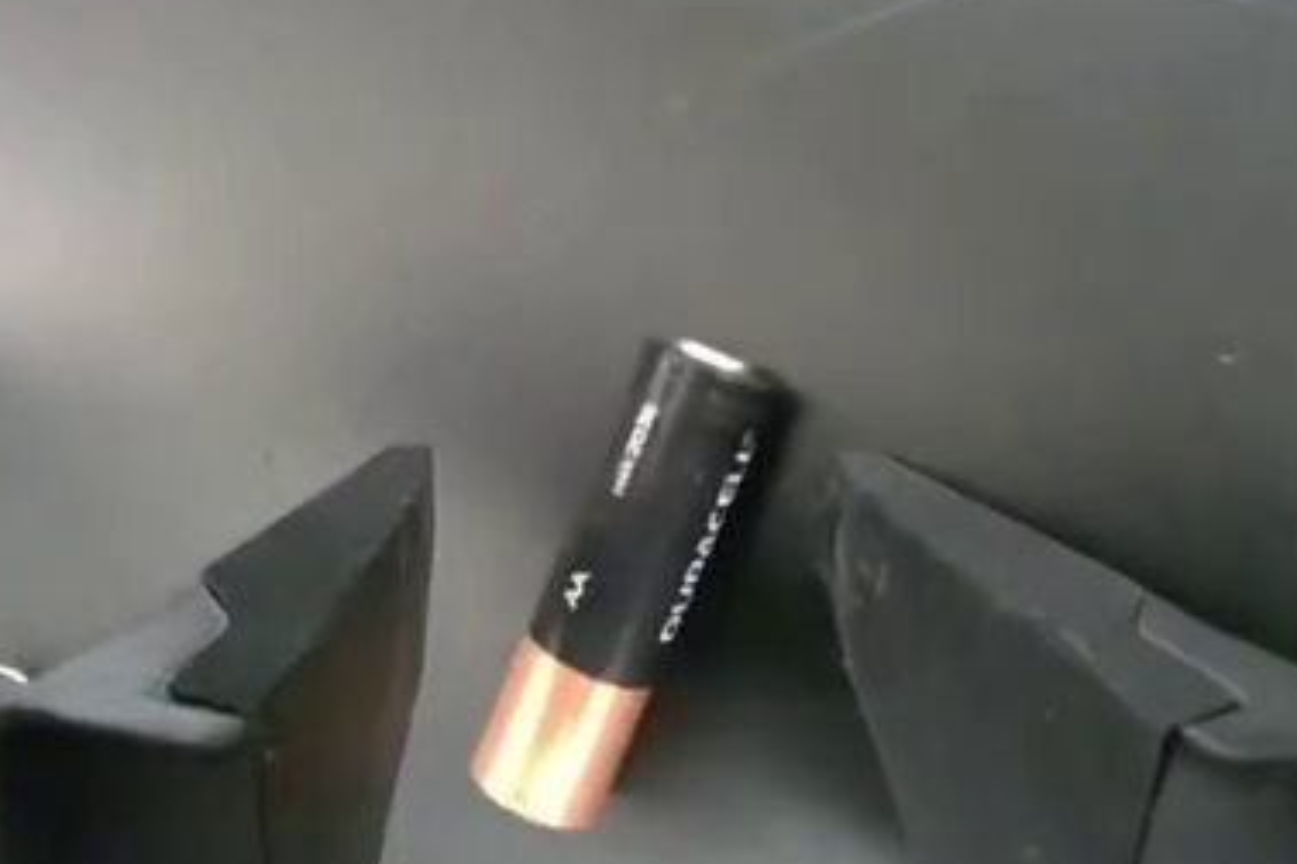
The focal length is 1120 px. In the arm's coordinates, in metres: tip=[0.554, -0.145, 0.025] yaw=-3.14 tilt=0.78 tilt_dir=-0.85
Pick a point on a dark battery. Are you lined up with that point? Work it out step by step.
Dark battery: at (651, 580)
Spot straight below the gripper: (643, 501)
Offset right in the image: about 0.001 m
Offset up in the image: about -0.008 m
Image right, in the arm's axes = (cos(yaw), sin(yaw)) = (cos(-3.14), sin(-3.14)) = (-1.000, -0.002)
Image up, in the arm's axes = (-sin(yaw), cos(yaw)) = (0.002, -1.000)
Move = offset right * image right + offset up * image up = 0.001 * (-1.000, -0.002) + (-0.008) * (0.002, -1.000) = (-0.001, 0.008) m
New position = tip + move = (0.554, -0.145) + (-0.001, 0.008) = (0.553, -0.137) m
Length of the move = sqrt((-0.001)^2 + 0.008^2) = 0.008 m
Lined up (within 0.02 m)? 0.008 < 0.02, so yes
